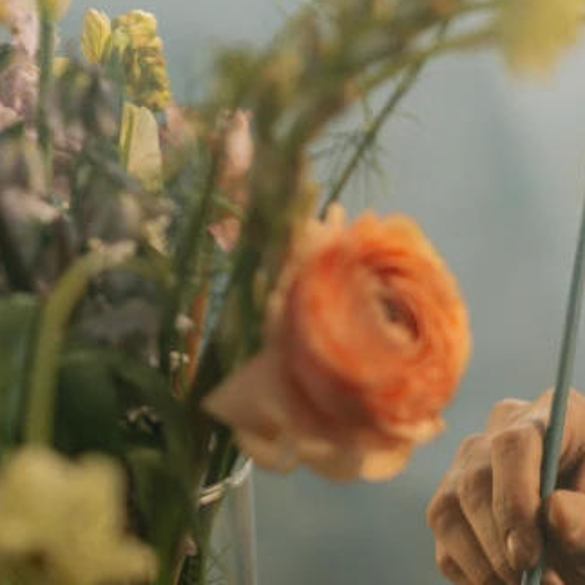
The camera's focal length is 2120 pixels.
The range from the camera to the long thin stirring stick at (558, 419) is sixty-eight centimetres.
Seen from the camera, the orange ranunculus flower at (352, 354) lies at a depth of fifty-three centimetres.
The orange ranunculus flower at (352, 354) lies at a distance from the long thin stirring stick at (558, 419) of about sixteen centimetres.
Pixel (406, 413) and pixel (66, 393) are nine centimetres apart.
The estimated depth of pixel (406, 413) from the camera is fifty-four centimetres.
